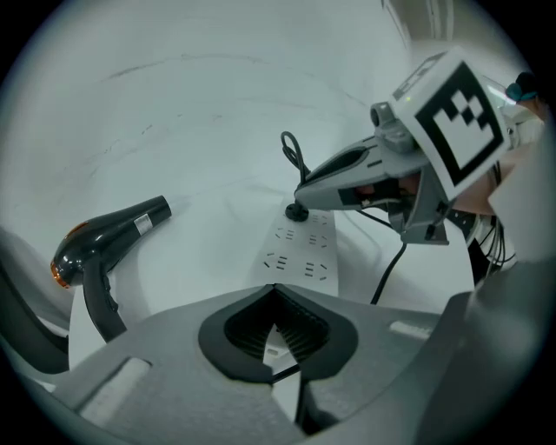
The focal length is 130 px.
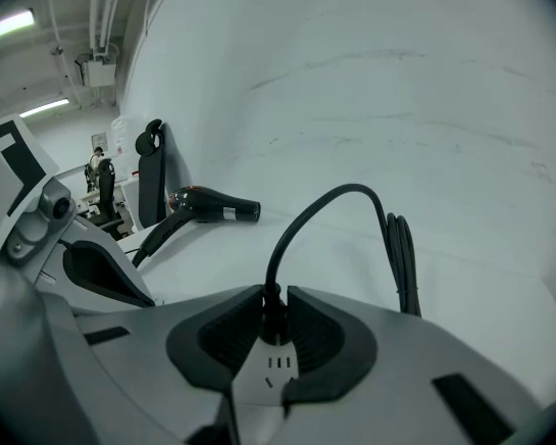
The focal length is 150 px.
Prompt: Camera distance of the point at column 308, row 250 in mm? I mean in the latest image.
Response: 249

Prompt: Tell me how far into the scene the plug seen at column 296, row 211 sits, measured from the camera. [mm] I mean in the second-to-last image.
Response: 178

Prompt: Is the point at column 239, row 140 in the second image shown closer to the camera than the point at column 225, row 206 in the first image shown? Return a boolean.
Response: False

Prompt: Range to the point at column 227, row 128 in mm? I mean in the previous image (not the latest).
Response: 257

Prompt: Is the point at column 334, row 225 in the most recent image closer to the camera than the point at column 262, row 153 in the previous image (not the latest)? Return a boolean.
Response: True

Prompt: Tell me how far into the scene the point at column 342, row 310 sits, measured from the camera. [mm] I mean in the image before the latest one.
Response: 63

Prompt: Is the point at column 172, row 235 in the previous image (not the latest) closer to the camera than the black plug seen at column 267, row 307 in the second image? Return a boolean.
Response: False

